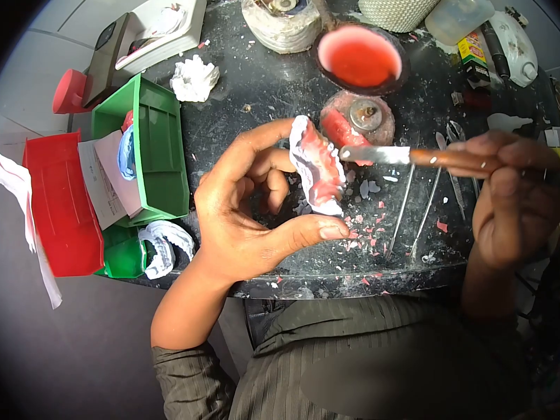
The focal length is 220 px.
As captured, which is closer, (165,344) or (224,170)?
(224,170)

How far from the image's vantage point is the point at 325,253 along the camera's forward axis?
0.253 metres

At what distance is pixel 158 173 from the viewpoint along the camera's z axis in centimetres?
21.7

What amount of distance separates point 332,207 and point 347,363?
20.7 centimetres

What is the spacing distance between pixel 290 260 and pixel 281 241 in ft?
0.420

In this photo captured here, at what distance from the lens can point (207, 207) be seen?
0.458ft

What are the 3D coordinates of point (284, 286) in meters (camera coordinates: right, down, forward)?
(0.005, 0.099, 0.269)

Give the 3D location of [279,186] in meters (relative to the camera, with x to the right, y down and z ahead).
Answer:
(-0.001, -0.021, 0.190)

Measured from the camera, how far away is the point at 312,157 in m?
0.153

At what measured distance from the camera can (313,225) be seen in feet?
0.419

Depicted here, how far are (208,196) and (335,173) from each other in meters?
0.095

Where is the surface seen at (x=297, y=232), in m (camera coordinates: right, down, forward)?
(0.011, 0.014, 0.133)

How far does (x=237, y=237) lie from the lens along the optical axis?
0.150 meters

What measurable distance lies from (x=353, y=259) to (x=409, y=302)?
5.36 inches

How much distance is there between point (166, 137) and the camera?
0.737 ft

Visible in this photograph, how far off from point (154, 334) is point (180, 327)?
0.086 m

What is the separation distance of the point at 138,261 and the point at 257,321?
262 mm

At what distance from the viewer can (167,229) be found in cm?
25.4

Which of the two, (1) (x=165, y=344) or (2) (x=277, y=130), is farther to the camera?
(1) (x=165, y=344)

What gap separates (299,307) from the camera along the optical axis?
320 millimetres
